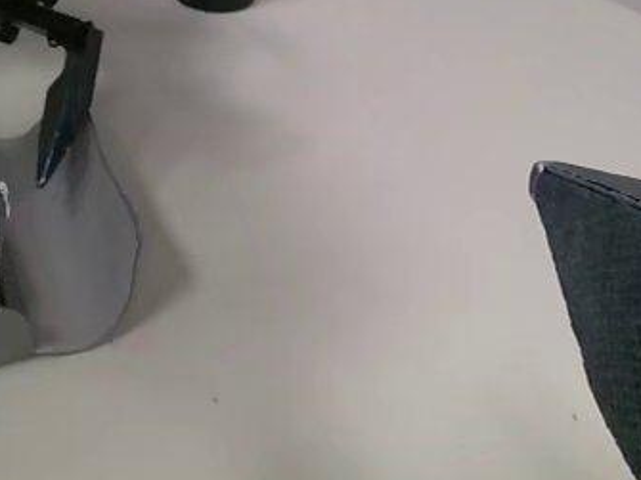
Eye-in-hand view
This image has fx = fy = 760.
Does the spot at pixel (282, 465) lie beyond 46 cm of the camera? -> no
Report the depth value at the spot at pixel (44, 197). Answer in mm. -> 327 mm
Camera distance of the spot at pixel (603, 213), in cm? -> 9.2 cm
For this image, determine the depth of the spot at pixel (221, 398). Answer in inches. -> 10.4 in
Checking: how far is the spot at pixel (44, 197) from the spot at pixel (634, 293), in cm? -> 28.7 cm
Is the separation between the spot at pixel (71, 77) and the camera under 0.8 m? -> yes
